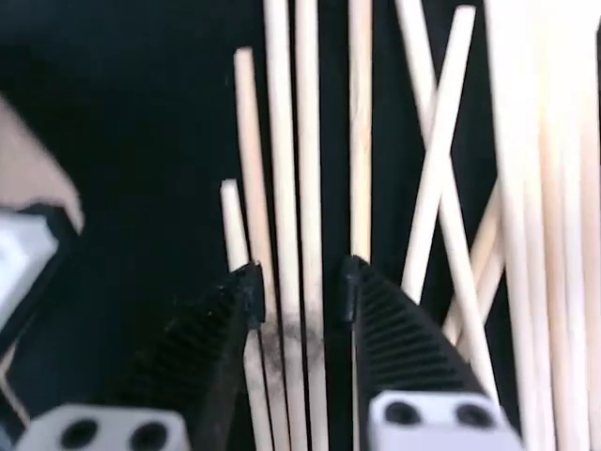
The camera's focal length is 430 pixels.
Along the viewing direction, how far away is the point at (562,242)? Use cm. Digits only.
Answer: 12.7
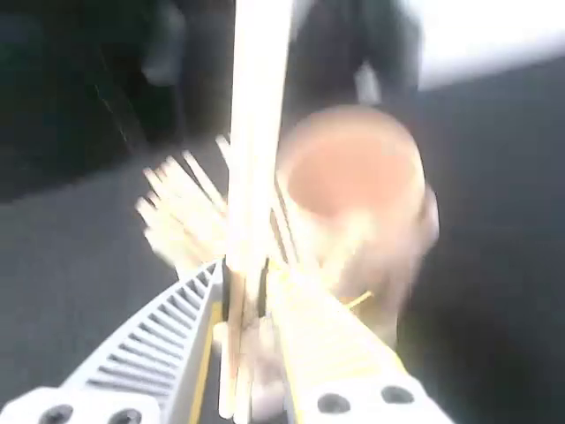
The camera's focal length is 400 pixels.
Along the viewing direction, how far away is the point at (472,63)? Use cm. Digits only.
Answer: 55.9
